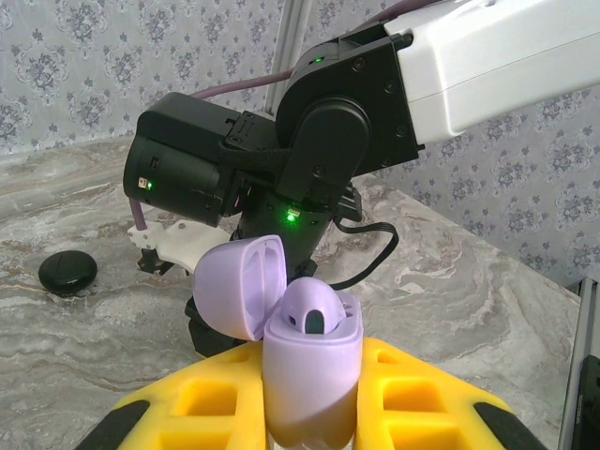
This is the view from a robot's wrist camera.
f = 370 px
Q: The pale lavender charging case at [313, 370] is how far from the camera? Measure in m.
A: Close to 0.063 metres.
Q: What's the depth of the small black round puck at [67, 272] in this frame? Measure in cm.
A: I'd estimate 34.7 centimetres.
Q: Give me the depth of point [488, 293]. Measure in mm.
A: The camera is 520 millimetres from point [488, 293].
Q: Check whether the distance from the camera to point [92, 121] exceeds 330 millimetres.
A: yes
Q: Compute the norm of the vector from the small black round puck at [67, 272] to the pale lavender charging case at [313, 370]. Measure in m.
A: Approximately 0.360 metres.
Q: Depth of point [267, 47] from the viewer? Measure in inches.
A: I'd say 31.6 inches.
